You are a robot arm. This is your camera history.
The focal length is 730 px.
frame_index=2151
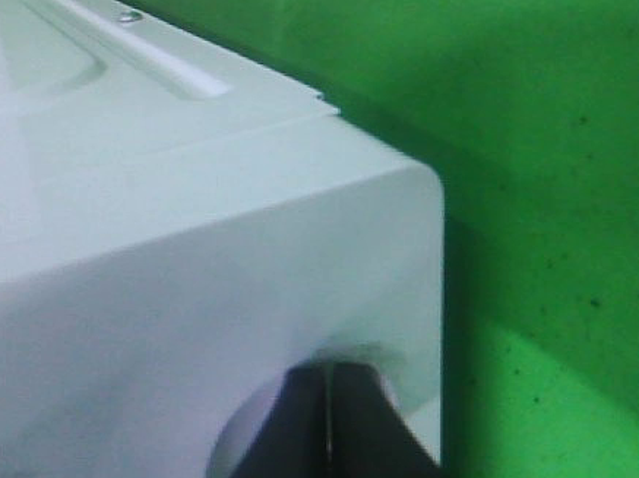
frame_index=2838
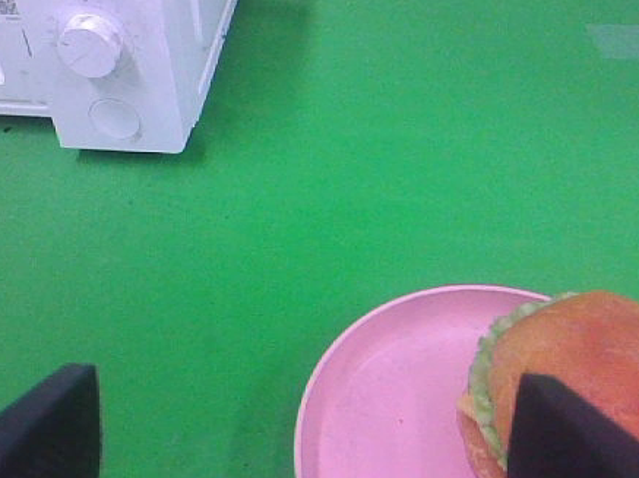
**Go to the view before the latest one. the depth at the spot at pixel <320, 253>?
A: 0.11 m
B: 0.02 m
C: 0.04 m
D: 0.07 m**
A: 0.11 m

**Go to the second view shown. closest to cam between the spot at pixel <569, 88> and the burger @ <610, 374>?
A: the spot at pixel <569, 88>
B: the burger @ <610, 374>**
B: the burger @ <610, 374>

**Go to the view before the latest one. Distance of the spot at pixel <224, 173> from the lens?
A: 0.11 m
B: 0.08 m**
A: 0.11 m

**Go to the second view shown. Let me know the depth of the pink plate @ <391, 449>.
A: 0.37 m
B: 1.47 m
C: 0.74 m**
A: 0.37 m

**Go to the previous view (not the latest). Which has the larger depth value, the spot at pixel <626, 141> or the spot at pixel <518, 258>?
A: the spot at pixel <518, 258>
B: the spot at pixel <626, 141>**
A: the spot at pixel <518, 258>

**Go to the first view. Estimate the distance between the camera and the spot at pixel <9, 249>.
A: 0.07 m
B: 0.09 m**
B: 0.09 m

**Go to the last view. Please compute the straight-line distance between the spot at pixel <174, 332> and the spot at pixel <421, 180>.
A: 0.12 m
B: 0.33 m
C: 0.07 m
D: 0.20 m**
D: 0.20 m

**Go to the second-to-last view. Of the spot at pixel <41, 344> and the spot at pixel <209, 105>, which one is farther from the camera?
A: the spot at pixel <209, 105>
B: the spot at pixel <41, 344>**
A: the spot at pixel <209, 105>

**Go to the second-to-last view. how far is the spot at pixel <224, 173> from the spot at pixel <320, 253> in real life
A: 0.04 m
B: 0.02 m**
B: 0.02 m

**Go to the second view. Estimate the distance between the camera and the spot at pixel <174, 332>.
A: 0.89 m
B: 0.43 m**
B: 0.43 m

